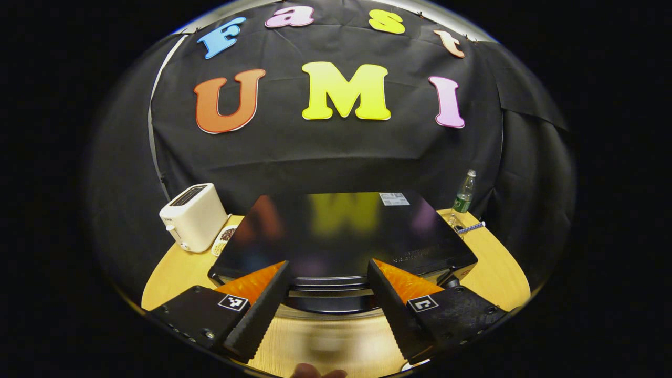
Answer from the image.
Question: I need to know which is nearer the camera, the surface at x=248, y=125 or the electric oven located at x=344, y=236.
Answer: The electric oven located at x=344, y=236.

